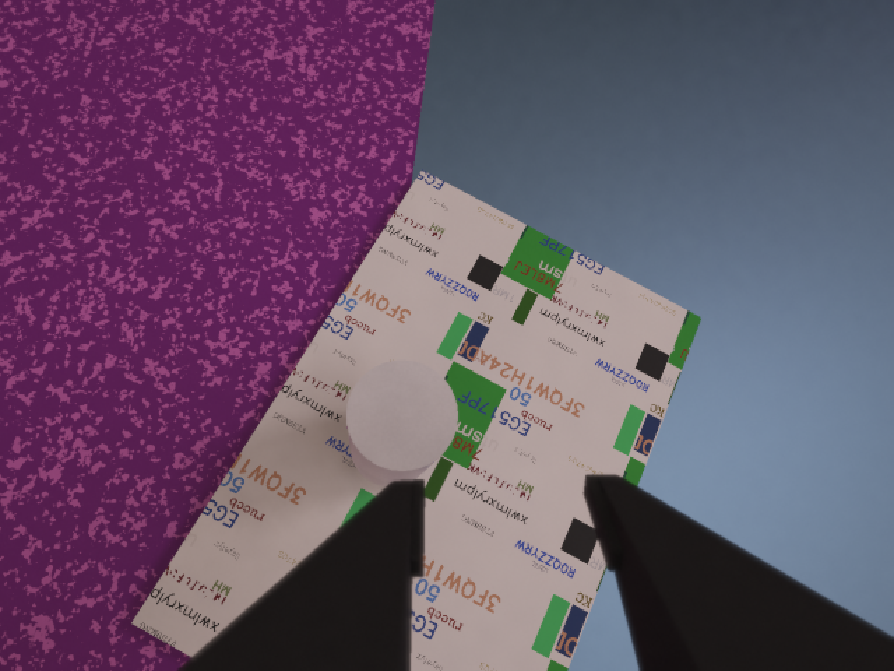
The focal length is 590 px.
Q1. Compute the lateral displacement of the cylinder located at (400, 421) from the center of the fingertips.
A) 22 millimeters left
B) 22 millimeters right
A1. A

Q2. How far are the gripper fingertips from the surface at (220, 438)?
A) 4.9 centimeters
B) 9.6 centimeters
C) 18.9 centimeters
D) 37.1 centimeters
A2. C

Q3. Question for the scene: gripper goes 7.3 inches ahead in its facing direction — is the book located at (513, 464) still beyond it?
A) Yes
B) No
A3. B

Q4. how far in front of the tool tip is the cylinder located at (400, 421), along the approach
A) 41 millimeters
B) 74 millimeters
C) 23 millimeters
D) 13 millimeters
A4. B

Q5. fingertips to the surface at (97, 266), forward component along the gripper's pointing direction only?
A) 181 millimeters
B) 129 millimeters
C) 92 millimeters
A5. A

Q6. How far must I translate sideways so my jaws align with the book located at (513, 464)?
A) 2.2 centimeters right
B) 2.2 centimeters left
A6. A

